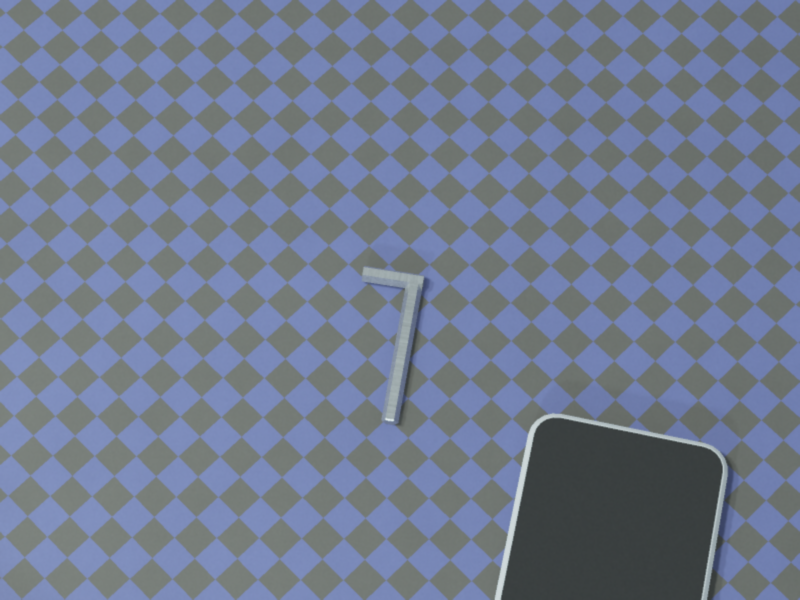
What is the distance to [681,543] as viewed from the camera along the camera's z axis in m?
0.807

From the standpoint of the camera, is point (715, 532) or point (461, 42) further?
point (461, 42)

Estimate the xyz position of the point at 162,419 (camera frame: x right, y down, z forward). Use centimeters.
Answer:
(-9.1, 4.6, 83.4)

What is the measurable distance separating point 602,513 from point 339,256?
14.6 centimetres

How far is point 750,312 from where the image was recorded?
2.787ft

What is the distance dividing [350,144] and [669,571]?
21.4 centimetres

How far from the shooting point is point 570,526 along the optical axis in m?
0.810

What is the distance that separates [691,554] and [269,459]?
0.162m

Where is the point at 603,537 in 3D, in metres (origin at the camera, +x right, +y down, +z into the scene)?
(0.075, 0.088, 0.808)

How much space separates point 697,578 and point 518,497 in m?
0.072

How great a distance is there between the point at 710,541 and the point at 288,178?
220mm

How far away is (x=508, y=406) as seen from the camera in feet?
2.741

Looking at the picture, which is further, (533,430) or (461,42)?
(461,42)

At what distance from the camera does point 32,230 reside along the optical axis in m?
0.863

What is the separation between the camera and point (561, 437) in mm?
822

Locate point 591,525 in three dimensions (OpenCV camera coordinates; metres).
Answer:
(0.071, 0.084, 0.810)

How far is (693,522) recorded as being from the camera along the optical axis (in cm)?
81.0

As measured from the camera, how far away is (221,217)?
865 millimetres

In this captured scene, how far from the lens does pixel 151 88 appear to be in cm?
88.6

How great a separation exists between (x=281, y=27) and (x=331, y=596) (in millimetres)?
239
